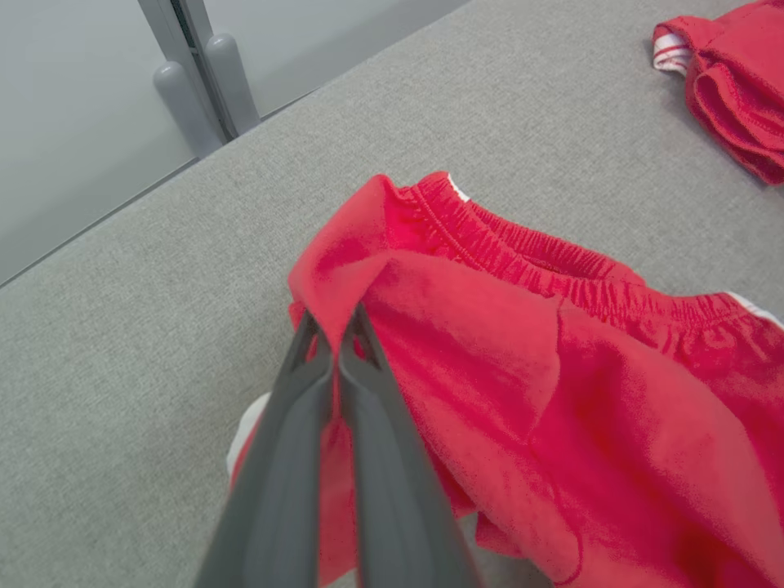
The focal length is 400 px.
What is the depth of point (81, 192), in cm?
51.8
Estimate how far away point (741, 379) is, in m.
0.171
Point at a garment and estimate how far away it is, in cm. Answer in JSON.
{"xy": [772, 62], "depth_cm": 24.3}
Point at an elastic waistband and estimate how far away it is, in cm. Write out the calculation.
Location: (532, 260)
Edges: (400, 194), (702, 325)
Span in the image = √((702 − 400)² + (325 − 194)²) = 329 px
Actual span ≈ 16.1 cm
Distance from the camera = focal length × actual span / span in the image = 400 × 16.1 / 329 = 19.6 cm
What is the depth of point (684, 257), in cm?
23.0
